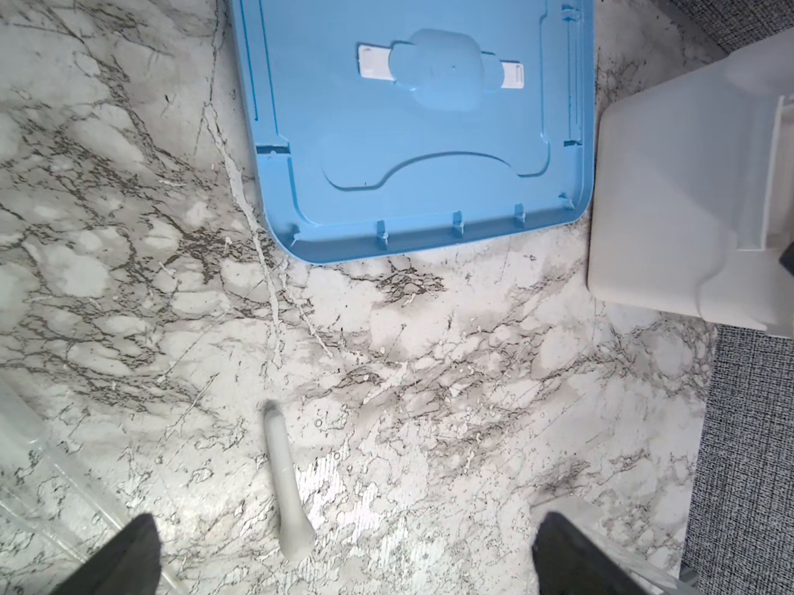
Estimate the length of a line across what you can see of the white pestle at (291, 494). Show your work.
True size ≈ 9.7 cm
Opposite edges: (280, 411), (300, 561)
Apparent size = √((300 - 280)² + (561 - 411)²) = 151 px
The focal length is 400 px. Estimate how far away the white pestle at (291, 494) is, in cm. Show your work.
Depth = focal length × true size / apparent size = 400 × 9.7 / 151 = 25.7 cm
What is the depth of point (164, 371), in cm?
23.9
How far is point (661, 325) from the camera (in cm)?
52.1
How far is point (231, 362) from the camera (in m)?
0.26
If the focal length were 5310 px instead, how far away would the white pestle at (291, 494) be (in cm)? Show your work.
Depth = focal length × true size / apparent size = 5310 × 9.7 / 151 = 341.1 cm
